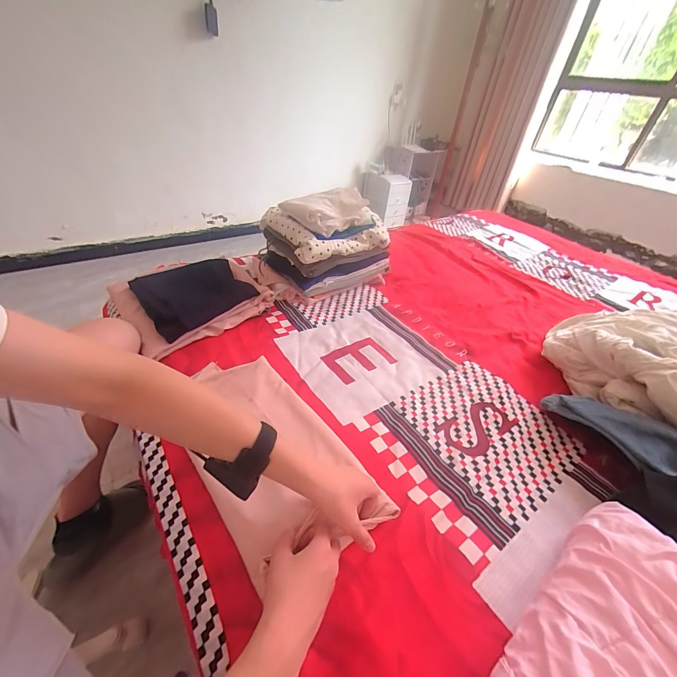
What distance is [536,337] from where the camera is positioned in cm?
90.8

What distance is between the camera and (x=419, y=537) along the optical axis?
46.5 cm

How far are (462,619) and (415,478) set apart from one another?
0.185 m

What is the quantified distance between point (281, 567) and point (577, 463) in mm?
580

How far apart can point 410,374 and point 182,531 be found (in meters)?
0.529

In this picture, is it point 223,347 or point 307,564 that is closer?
point 307,564

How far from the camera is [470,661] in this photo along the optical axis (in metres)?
0.362

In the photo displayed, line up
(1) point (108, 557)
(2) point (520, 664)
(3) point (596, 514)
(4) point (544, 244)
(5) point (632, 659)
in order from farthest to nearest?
(4) point (544, 244) > (1) point (108, 557) > (3) point (596, 514) > (2) point (520, 664) > (5) point (632, 659)

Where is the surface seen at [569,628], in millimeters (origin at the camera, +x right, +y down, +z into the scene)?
(232, 291, 314)

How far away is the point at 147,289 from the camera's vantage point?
768 mm

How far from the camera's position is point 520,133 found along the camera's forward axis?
224.8 cm

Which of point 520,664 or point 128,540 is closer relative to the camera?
point 520,664

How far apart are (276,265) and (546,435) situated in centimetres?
84.8

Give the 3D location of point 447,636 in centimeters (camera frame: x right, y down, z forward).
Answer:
(13.2, 35.9, 37.7)

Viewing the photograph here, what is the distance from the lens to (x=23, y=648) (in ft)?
1.006

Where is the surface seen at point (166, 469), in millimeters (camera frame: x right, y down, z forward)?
(-301, 228, 546)

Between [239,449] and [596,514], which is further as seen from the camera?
[596,514]

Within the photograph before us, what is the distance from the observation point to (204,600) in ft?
1.362

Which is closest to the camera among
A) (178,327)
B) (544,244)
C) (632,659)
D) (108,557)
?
(632,659)

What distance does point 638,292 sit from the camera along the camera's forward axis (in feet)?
3.842

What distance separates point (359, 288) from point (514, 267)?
0.690 meters

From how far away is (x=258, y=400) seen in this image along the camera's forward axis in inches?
24.98

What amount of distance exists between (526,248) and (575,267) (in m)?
0.211
